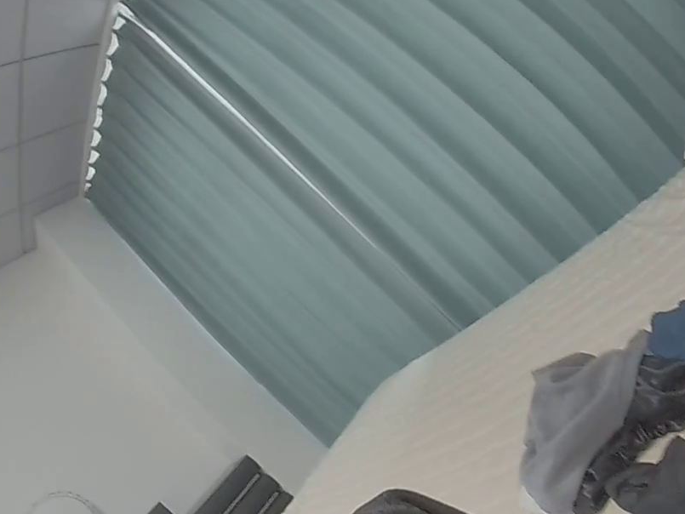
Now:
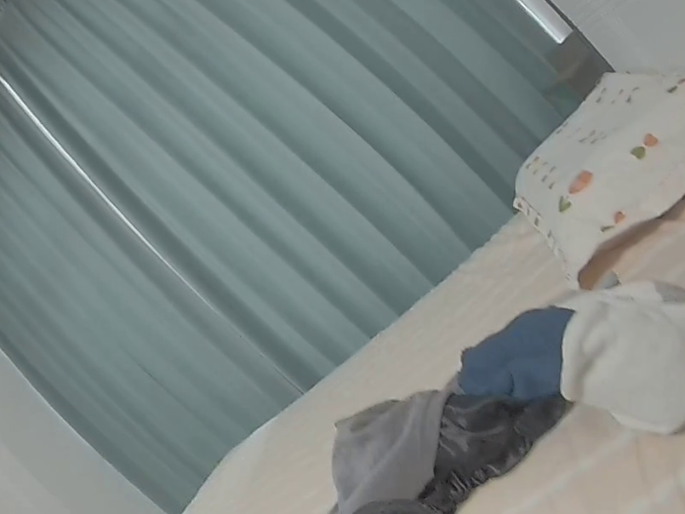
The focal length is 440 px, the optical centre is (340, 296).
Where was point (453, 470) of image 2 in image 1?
[639, 422]
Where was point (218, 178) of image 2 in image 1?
[376, 119]
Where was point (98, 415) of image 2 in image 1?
[253, 342]
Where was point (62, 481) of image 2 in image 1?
[218, 401]
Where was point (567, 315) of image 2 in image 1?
out of view
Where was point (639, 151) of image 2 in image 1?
out of view
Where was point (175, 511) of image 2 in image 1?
[327, 436]
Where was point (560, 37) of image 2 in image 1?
out of view
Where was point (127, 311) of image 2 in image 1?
[285, 246]
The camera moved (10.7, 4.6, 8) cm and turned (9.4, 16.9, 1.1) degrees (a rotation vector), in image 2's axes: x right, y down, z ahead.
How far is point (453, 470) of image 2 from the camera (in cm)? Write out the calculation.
Match in image 1: (639, 422)
Lens distortion: too large to triangulate
Estimated depth: about 45.3 cm
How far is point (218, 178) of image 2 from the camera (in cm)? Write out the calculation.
Match in image 1: (376, 119)
Lens distortion: too large to triangulate
Estimated depth: about 172.2 cm
